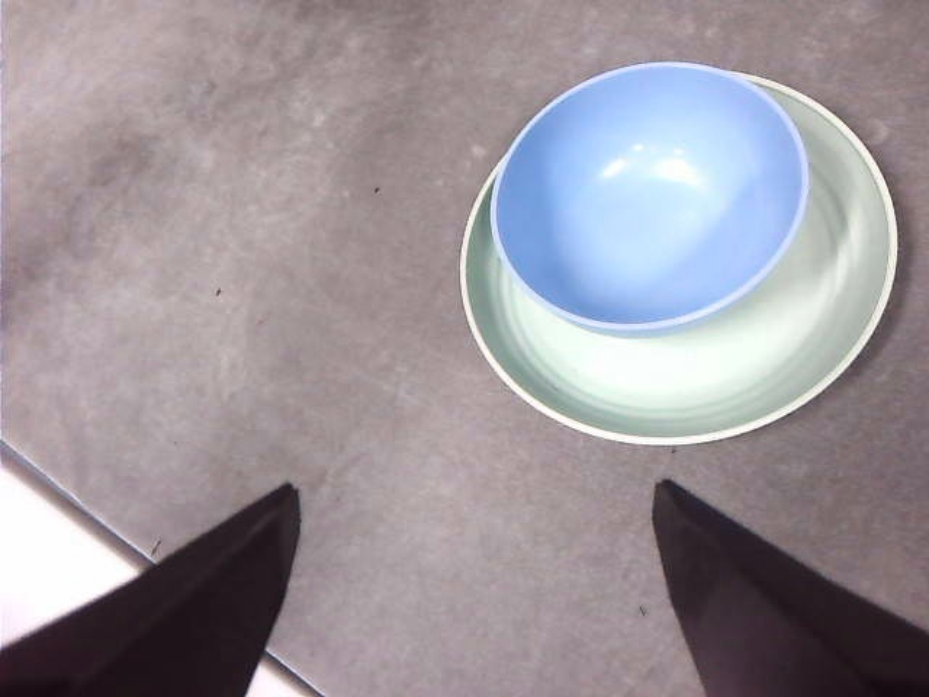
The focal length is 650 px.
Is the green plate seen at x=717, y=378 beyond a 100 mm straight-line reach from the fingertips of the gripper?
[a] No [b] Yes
b
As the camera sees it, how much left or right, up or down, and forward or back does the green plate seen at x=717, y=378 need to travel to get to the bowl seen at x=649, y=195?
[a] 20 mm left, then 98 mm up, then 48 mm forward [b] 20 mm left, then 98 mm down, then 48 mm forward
a
